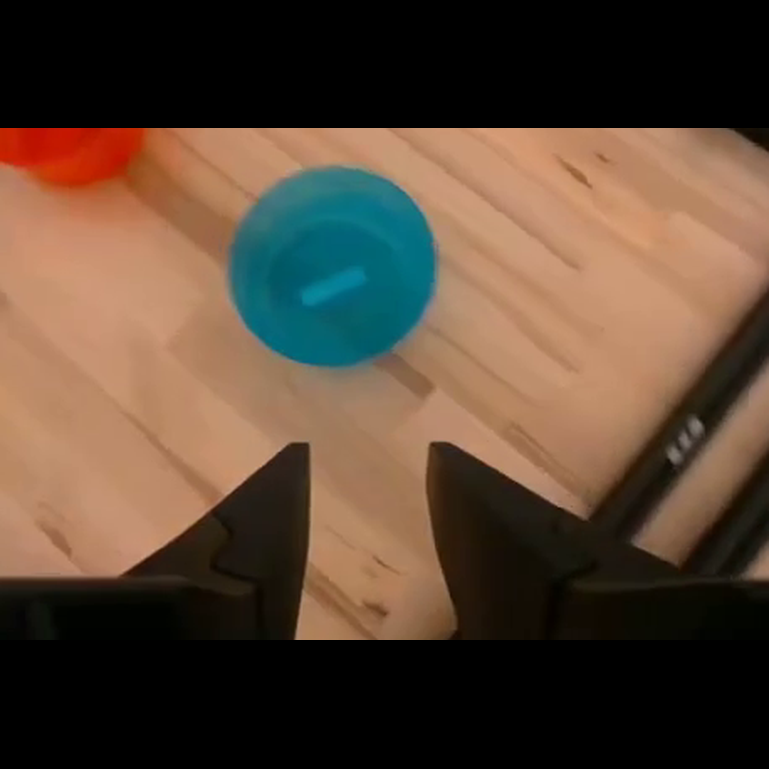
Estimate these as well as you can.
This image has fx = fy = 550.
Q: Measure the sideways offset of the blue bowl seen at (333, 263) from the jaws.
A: 0.6 cm left
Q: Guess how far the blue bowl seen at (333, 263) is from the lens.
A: 34.6 cm
